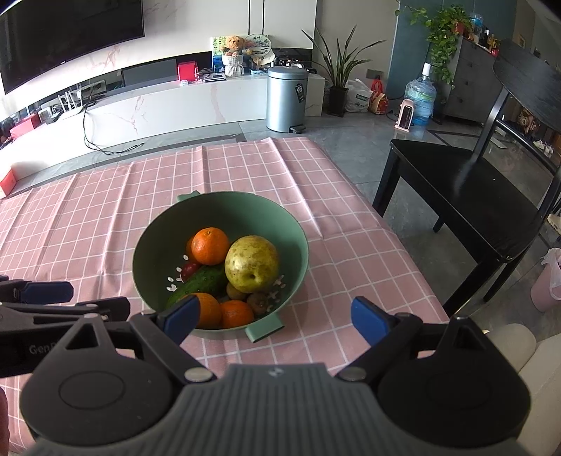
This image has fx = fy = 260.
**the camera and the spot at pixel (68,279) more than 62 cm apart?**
No

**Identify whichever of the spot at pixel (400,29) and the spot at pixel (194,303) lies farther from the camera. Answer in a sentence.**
Of the spot at pixel (400,29) and the spot at pixel (194,303), the more distant from the viewpoint is the spot at pixel (400,29).

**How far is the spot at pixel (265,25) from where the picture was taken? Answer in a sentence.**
From the viewpoint of this photo, the spot at pixel (265,25) is 141.8 cm away.

